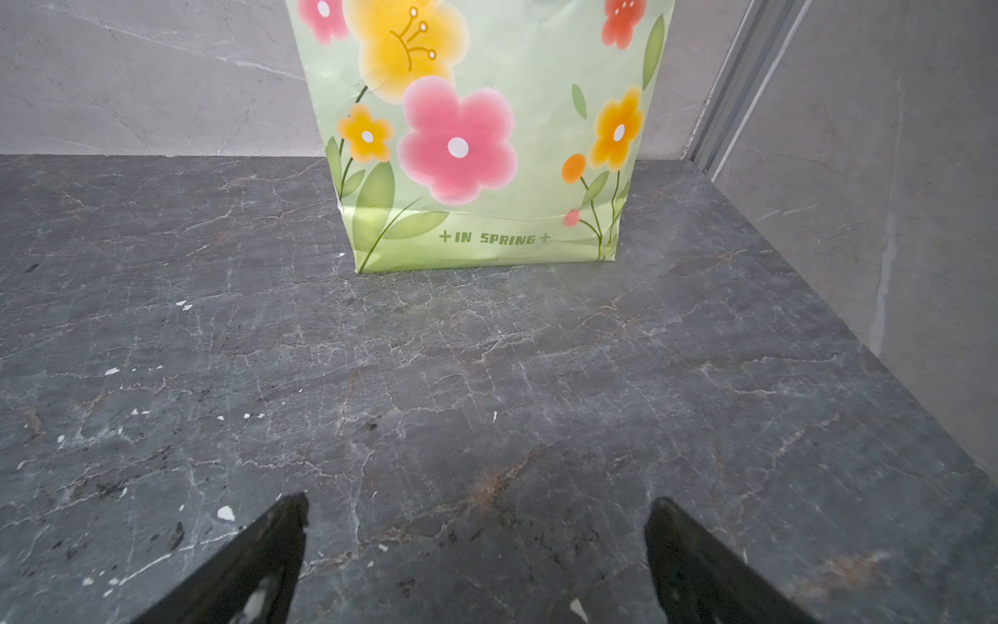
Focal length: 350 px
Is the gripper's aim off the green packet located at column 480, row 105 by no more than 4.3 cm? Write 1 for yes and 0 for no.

0

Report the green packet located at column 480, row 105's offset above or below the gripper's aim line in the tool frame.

The gripper should go 9.6 cm up.

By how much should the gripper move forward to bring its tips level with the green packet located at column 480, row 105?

I'd say 14.6 cm.

